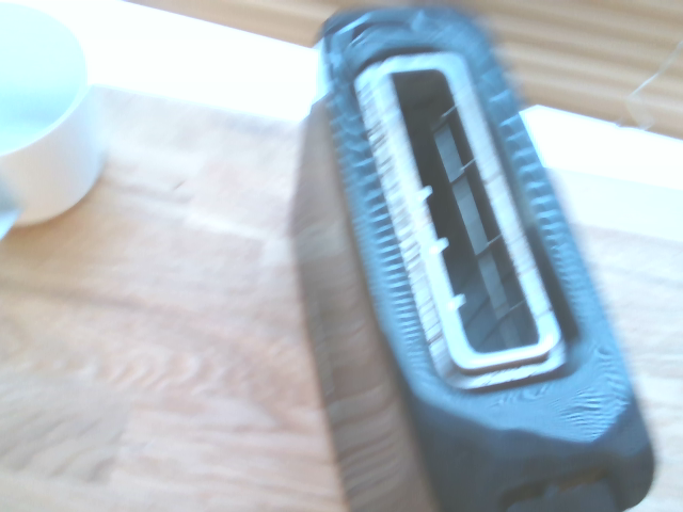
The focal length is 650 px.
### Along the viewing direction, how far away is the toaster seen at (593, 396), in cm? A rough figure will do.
About 21 centimeters.

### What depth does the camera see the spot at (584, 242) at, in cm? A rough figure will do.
About 43 centimeters.

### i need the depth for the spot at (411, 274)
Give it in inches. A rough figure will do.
About 9 inches.

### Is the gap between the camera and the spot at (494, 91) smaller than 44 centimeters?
Yep.

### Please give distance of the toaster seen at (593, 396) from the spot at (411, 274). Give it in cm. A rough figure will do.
About 7 centimeters.

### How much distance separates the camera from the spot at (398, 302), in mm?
About 218 millimeters.

